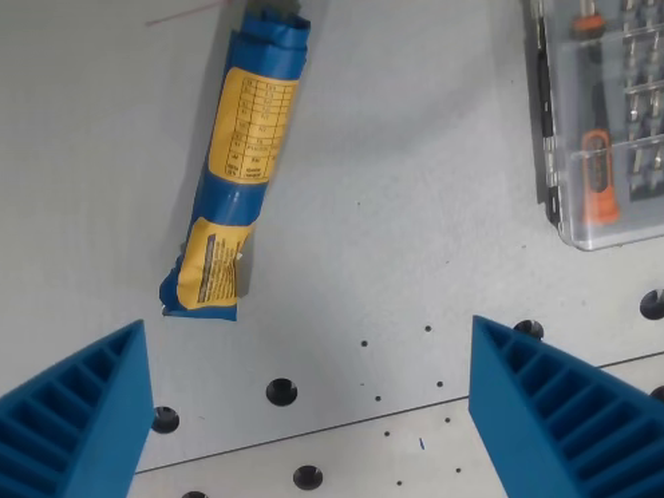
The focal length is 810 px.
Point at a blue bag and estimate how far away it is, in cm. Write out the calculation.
Position in the image: (237, 161)
Endpoints: (209, 152), (275, 170)
Span in pixels = √((275 - 209)² + (170 - 152)²) = 68 px
Physical span ≈ 3.1 cm
Distance = focal length · physical span / span in pixels = 810 · 3.1 / 68 = 36.9 cm
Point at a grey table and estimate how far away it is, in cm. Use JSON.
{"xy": [18, 173], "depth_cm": 40.5}
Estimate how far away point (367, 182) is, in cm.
41.3
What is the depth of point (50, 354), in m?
0.450
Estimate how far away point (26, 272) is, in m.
0.429
